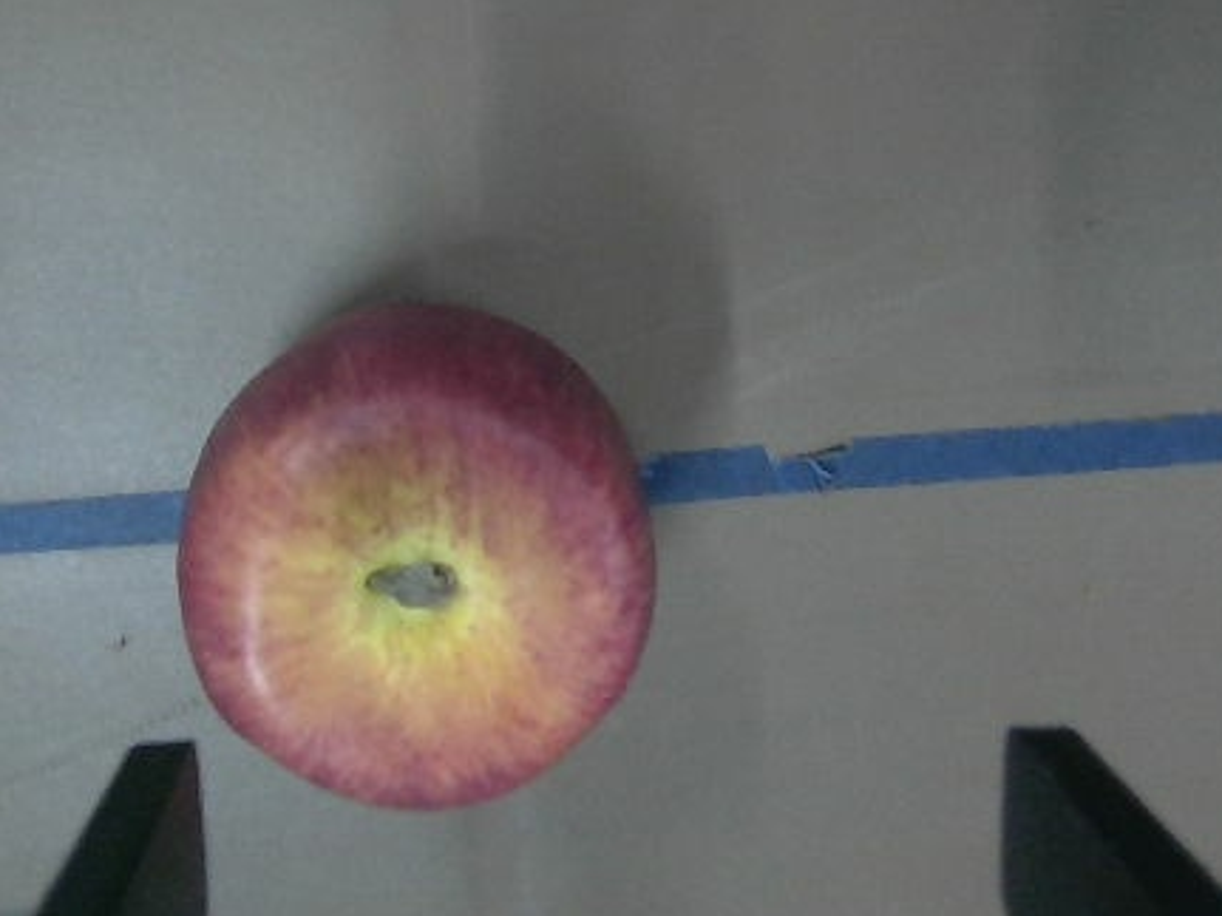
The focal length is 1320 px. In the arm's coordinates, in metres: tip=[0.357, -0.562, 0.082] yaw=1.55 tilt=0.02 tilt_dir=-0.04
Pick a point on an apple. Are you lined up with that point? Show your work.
Apple: pixel (421, 557)
Going straight down, the gripper lands at: (581, 678)
Gap right in the picture ≈ -0.021 m
Gap up in the picture ≈ 0.019 m
Picture right, in the arm's axes = (cos(yaw), sin(yaw)) = (cos(1.55), sin(1.55)) = (0.021, 1.000)
Picture up, in the arm's axes = (-sin(yaw), cos(yaw)) = (-1.000, 0.021)
Move = gap right × picture right + gap up × picture up = -0.021 × (0.021, 1.000) + 0.019 × (-1.000, 0.021) = (-0.019, -0.021) m
Goal = tip + move = (0.357, -0.562) + (-0.019, -0.021) = (0.338, -0.583) m
Length of the move = √((-0.019)² + (-0.021)²) = 0.028 m
Lined up (within 0.02 m)? 0.028 ≥ 0.02, so no
